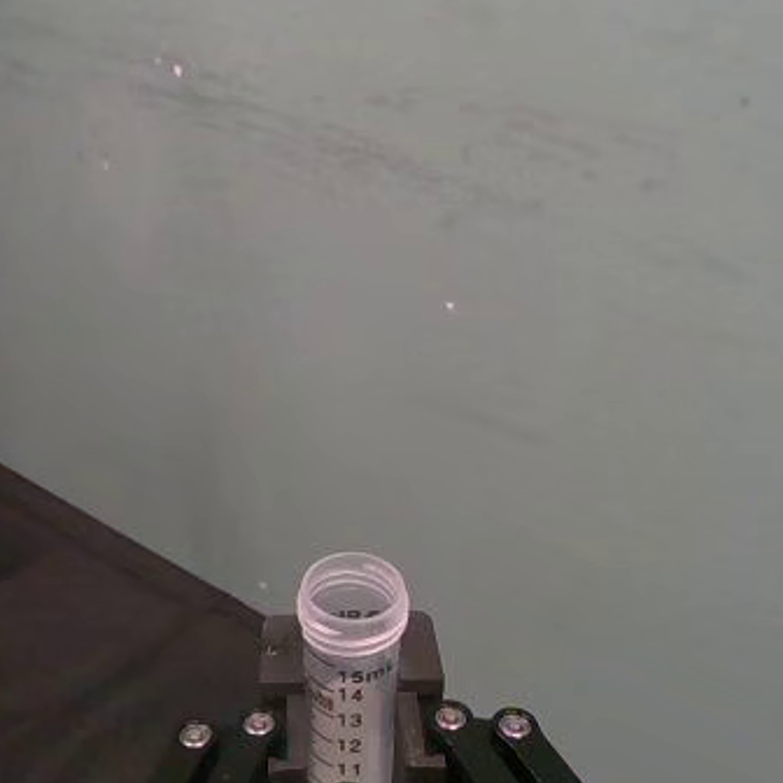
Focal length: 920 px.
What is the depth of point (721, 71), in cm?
60.0
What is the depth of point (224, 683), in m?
0.404
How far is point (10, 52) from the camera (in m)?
0.945
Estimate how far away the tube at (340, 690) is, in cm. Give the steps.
Real size ≈ 1.4 cm
Edge pixels: (306, 690), (397, 690)
Apparent size = 397 - 306 = 91 px
Depth = focal length * real size / apparent size = 920 * 1.4 / 91 = 14.2 cm
